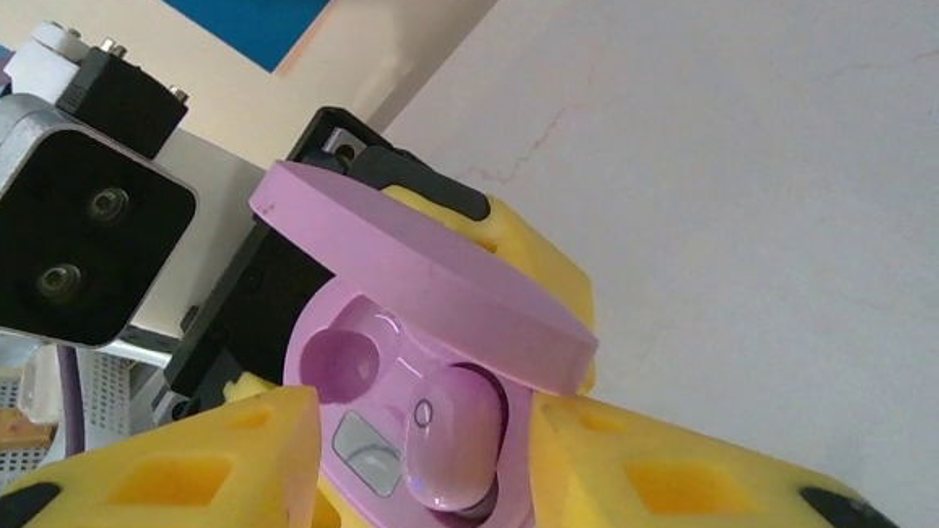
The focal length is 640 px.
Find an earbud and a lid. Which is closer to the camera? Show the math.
Earbud: pixel (454, 428), depth ≈ 9.8 cm
Lid: pixel (421, 270), depth ≈ 7.5 cm
Comparison: 7.5 < 9.8
Closer to the camera: lid
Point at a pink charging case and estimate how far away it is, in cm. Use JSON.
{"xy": [398, 301], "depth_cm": 7.5}
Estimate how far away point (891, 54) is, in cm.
39.9
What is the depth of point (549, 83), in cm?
59.3
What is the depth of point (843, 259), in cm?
36.7
